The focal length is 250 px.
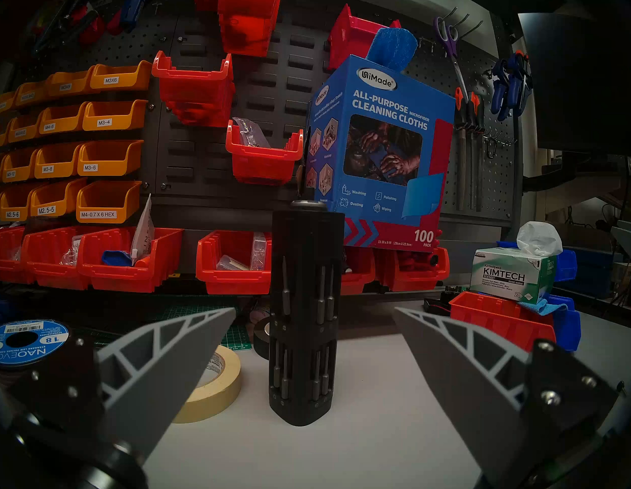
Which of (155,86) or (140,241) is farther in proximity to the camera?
(155,86)

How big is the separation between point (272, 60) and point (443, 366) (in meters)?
0.574

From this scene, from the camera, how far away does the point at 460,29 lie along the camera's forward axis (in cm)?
67.7

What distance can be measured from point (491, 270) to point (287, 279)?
0.386 metres

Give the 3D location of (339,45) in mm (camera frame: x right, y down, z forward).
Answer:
(45, -371, 414)

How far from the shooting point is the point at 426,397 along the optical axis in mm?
257

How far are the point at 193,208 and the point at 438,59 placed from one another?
2.248 ft

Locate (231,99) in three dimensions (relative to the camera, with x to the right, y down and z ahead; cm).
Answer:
(-15.6, -26.8, 42.7)

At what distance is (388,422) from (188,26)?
0.720 meters

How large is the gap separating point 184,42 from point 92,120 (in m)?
0.240

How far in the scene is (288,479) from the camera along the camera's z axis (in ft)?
0.506

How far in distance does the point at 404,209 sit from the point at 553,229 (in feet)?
0.938

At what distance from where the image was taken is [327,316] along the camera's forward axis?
0.703ft

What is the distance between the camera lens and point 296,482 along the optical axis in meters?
0.152

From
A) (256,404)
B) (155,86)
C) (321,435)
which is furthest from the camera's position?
(155,86)

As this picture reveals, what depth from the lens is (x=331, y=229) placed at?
20.5 cm

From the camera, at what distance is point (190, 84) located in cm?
29.5

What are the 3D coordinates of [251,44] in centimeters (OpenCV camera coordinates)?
(-11.5, -36.1, 39.5)

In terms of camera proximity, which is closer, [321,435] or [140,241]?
[321,435]

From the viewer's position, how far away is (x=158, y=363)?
2.58 inches

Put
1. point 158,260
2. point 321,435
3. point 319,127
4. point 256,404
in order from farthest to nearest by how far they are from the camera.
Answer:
point 319,127 → point 158,260 → point 256,404 → point 321,435

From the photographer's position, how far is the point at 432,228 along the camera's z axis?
0.358m
